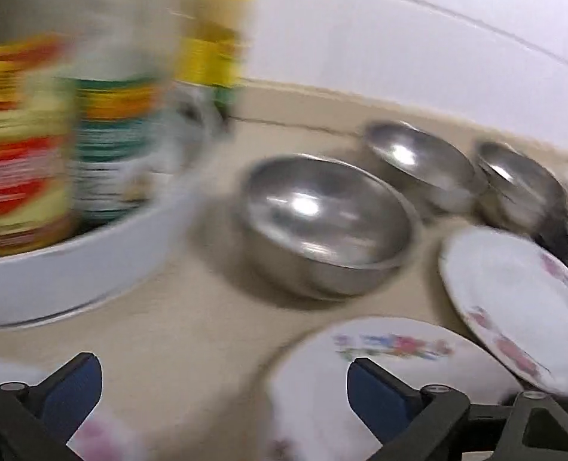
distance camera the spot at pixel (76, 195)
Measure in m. 0.209
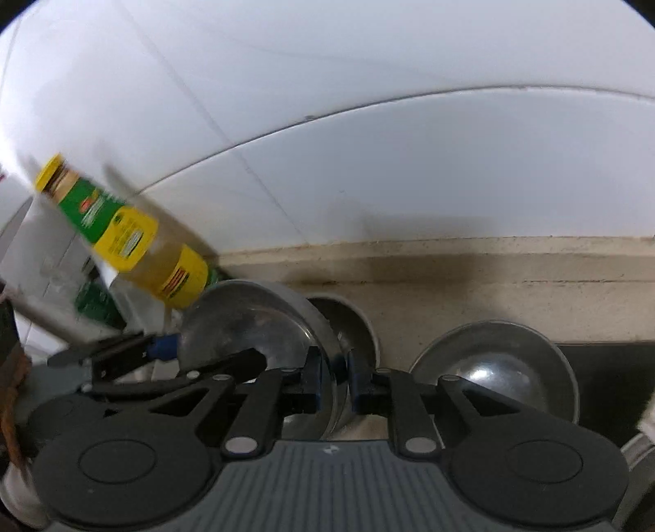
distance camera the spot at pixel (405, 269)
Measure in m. 0.268
